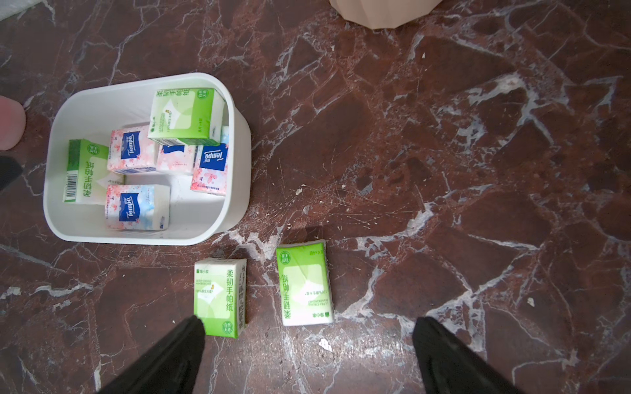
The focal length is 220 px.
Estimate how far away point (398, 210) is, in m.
0.236
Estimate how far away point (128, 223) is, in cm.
27.3
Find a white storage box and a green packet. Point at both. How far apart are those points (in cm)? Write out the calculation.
White storage box: at (102, 110), depth ≈ 28.6 cm
Green packet: at (303, 273), depth ≈ 22.2 cm
Gap in the image plane ≈ 31.6 cm
Depth gap = 28.6 - 22.2 = 6.4 cm
Total distance = √(gap in the image plane² + depth gap²) = √(31.6² + 6.4²) = 32.2 cm
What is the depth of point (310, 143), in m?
0.264
